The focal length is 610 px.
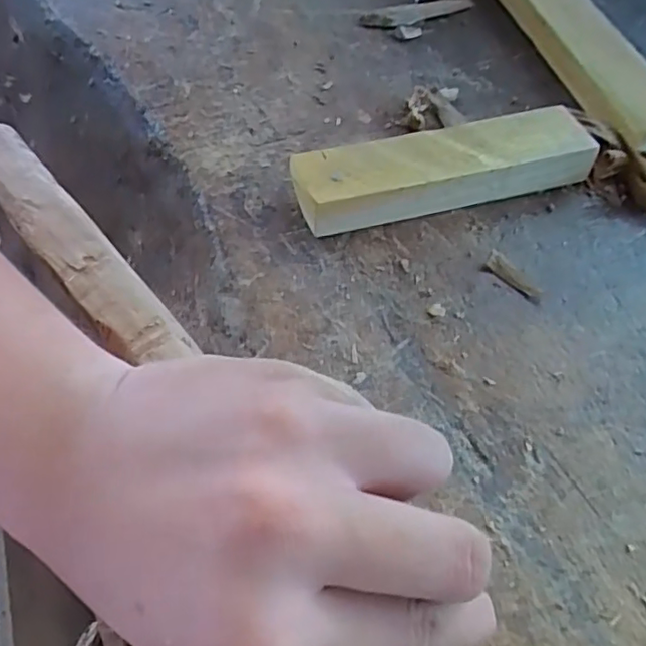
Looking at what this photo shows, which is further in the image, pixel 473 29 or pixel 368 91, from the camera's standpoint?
pixel 473 29

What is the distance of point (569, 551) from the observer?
0.740 ft

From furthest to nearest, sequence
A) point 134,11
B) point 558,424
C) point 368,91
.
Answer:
point 134,11 → point 368,91 → point 558,424

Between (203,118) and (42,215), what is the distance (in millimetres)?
129

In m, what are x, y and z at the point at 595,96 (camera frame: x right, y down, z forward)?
(0.156, -0.129, 0.349)

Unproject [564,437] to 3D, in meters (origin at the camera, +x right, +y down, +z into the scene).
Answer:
(0.099, 0.047, 0.250)

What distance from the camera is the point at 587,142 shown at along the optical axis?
12.24 inches

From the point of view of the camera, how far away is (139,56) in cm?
37.7

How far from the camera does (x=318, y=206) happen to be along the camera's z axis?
0.937ft

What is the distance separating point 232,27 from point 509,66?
0.583 ft

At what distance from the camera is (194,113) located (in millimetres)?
345

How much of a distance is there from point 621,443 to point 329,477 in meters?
0.156

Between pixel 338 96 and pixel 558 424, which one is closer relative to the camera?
pixel 558 424

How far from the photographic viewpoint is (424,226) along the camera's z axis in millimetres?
309

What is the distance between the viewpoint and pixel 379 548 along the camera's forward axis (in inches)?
5.57

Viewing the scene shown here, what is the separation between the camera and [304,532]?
0.445 feet

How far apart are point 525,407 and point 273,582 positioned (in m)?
0.159

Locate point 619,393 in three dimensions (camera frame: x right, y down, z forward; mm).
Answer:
(127, 30, 263)

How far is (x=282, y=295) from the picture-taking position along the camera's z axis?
284mm

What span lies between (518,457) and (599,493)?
0.033 m

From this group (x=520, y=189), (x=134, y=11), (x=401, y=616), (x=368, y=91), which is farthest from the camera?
(x=134, y=11)

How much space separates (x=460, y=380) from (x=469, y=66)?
0.222 meters

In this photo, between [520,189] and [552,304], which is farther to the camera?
[520,189]
